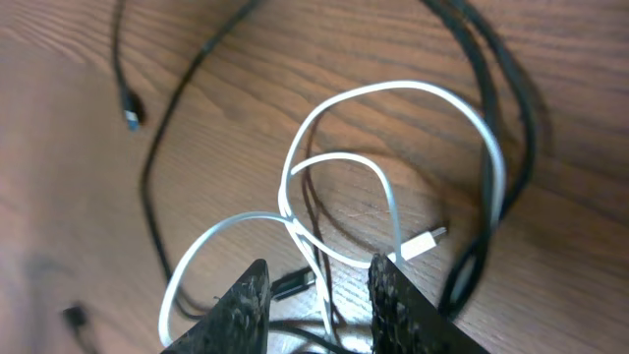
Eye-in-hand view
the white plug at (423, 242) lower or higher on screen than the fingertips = higher
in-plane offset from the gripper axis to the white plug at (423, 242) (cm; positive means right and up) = (5.4, -2.2)
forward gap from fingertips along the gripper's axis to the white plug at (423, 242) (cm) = 5.5
